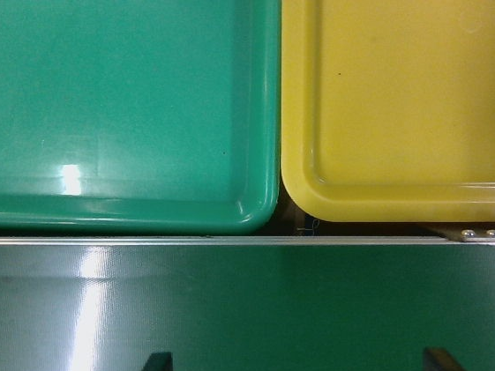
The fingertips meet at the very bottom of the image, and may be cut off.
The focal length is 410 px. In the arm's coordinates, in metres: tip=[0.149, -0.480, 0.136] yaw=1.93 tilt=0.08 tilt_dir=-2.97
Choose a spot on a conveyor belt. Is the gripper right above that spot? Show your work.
Conveyor belt: pixel (264, 299)
Spot straight below the gripper: (284, 309)
Gap right in the picture ≈ -0.011 m
Gap up in the picture ≈ 0.006 m
Picture right, in the arm's axes = (cos(yaw), sin(yaw)) = (cos(1.93), sin(1.93)) = (-0.352, 0.936)
Picture up, in the arm's axes = (-sin(yaw), cos(yaw)) = (-0.936, -0.352)
Move = gap right × picture right + gap up × picture up = -0.011 × (-0.352, 0.936) + 0.006 × (-0.936, -0.352) = (-0.002, -0.012) m
Target = tip + move = (0.149, -0.480) + (-0.002, -0.012) = (0.147, -0.492) m
Distance to move = √((-0.002)² + (-0.012)²) = 0.012 m
Lined up (within 0.02 m)? 0.012 < 0.02, so yes
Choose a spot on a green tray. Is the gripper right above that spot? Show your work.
Green tray: pixel (123, 87)
Spot straight below the gripper: (284, 309)
Gap right in the picture ≈ -0.106 m
Gap up in the picture ≈ 0.142 m
Picture right, in the arm's axes = (cos(yaw), sin(yaw)) = (cos(1.93), sin(1.93)) = (-0.352, 0.936)
Picture up, in the arm's axes = (-sin(yaw), cos(yaw)) = (-0.936, -0.352)
Move = gap right × picture right + gap up × picture up = -0.106 × (-0.352, 0.936) + 0.142 × (-0.936, -0.352) = (-0.096, -0.149) m
Target = tip + move = (0.149, -0.480) + (-0.096, -0.149) = (0.053, -0.629) m
Distance to move = √((-0.096)² + (-0.149)²) = 0.177 m
Lined up (within 0.02 m)? 0.177 ≥ 0.02, so no
